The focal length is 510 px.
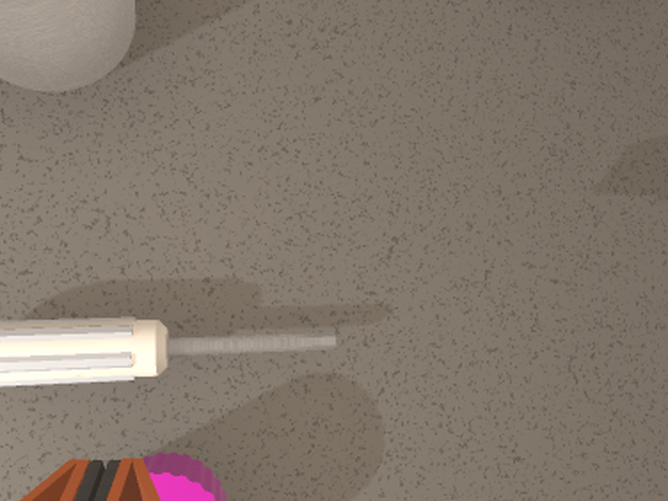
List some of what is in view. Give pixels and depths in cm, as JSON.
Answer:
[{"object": "screwdriver", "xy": [102, 350], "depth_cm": 14.6}]

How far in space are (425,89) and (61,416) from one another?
0.587 feet

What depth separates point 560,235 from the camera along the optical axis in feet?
0.69

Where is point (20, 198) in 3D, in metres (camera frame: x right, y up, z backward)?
(-0.106, 0.018, -0.165)

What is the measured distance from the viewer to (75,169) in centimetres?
17.1

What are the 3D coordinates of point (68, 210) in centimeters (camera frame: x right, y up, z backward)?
(-9.1, 1.4, -16.8)

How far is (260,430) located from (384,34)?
0.16 m

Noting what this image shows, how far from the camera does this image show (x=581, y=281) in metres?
0.21

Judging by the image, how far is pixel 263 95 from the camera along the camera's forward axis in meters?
0.19

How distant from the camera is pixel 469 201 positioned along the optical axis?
0.671ft

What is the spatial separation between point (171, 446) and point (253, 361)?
3.9 centimetres

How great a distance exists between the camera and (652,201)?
8.83 inches

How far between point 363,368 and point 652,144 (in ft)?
0.52

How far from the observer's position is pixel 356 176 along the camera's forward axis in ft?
0.64

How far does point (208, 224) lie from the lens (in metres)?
0.18
